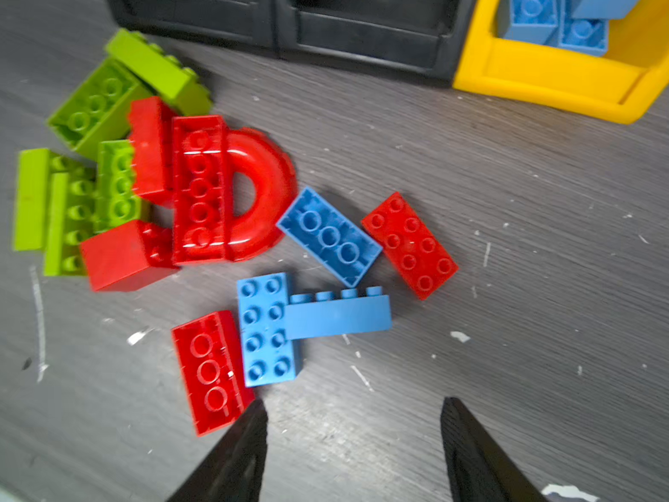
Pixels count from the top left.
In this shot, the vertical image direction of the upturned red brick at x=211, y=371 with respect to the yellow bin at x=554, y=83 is down.
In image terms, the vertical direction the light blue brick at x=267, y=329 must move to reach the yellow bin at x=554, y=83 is up.
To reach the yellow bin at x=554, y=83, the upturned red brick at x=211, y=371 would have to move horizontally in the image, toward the right.
